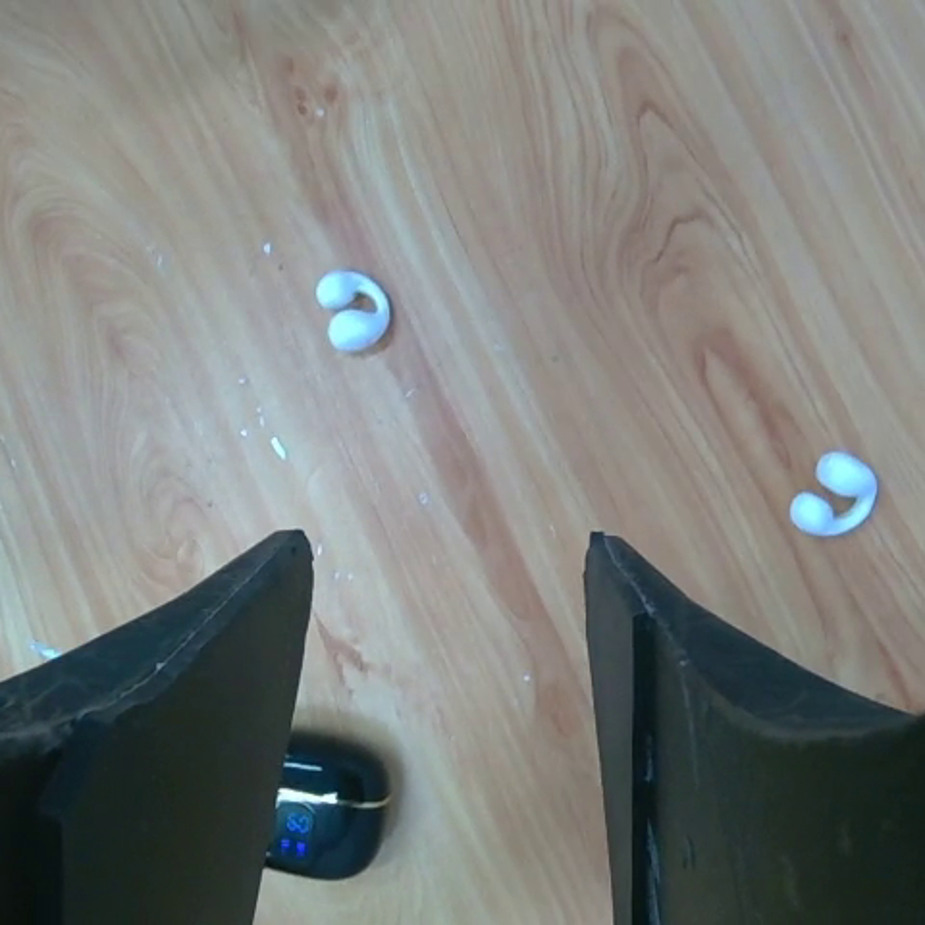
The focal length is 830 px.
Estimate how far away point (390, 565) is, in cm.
28.3
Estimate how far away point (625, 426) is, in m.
0.28
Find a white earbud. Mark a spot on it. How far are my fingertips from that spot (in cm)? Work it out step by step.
Where the fingertips would meet: pixel (436, 558), depth ≈ 14.9 cm
White earbud: pixel (343, 288), depth ≈ 28.0 cm
Ahead = object depth - fingertip depth = 28.0 - 14.9 = 13.1 cm
Right of the fingertips ≈ -3.7 cm
Down from the fingertips ≈ -7.5 cm
Total distance = sqrt(ahead^2 + right^2 + down^2) = sqrt(13.1^2 + (-3.7)^2 + (-7.5)^2) = 15.5 cm
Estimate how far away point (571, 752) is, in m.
0.28
